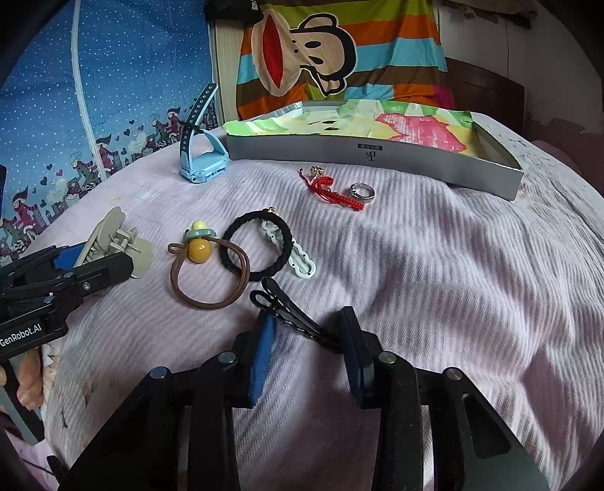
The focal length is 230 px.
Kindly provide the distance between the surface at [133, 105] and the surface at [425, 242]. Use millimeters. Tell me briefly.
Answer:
About 1012 mm apart.
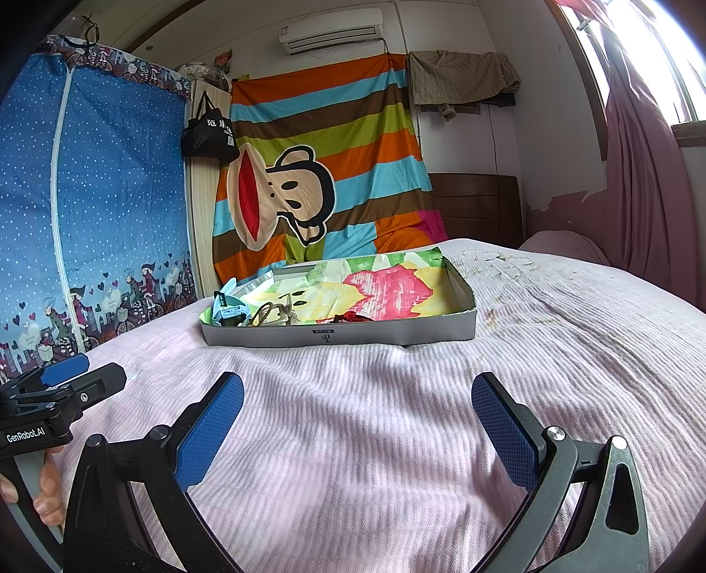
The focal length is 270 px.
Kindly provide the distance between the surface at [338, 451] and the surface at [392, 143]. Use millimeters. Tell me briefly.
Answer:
About 1639 mm apart.
